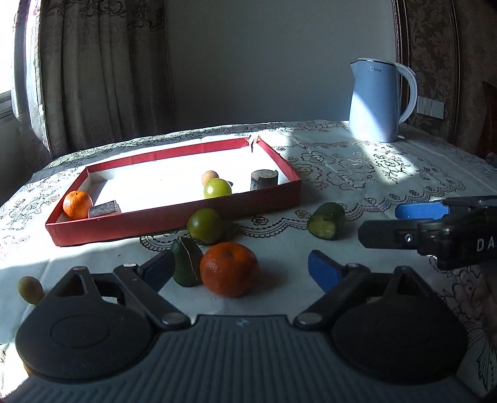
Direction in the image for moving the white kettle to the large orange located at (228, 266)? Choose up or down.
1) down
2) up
1
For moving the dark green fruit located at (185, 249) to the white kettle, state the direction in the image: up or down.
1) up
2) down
1
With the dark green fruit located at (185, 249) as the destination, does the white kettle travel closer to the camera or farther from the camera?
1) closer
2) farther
1
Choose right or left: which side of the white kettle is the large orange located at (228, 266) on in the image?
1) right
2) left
2
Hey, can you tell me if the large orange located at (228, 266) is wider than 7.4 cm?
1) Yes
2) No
2
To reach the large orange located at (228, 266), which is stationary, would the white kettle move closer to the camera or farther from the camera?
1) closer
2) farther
1
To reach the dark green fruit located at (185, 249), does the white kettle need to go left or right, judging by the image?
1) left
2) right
1
